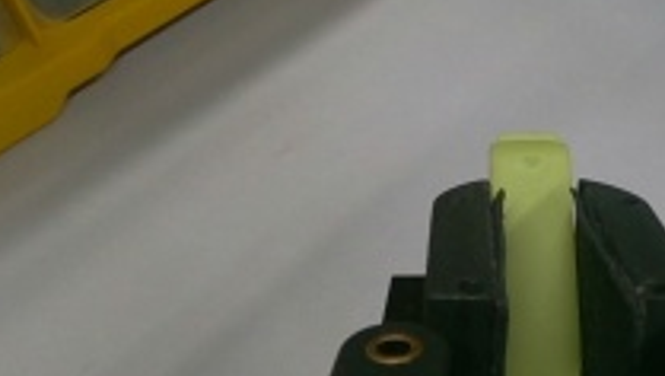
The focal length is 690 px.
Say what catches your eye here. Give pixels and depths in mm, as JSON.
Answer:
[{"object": "small pale-green bar", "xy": [536, 345], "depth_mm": 84}]

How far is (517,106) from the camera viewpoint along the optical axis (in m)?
0.277

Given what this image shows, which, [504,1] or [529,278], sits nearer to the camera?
[529,278]

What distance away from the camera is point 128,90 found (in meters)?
0.297

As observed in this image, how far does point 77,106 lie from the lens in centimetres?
29.4

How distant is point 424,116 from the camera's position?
0.912 ft

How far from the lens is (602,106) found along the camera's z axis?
0.898 ft

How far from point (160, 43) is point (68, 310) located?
0.125 metres

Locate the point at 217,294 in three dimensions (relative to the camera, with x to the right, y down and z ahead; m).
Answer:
(-0.036, 0.035, 0.238)

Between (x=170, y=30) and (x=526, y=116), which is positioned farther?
(x=170, y=30)

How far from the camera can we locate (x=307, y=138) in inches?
10.83

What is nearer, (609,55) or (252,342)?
(252,342)

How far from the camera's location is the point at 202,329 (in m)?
0.231

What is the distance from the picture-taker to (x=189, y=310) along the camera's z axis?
235mm

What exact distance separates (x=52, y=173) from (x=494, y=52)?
0.593ft

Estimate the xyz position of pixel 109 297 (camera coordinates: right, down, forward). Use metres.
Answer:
(-0.071, 0.036, 0.241)

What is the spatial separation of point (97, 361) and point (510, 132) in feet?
0.545

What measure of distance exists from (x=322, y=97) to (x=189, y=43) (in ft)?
0.217
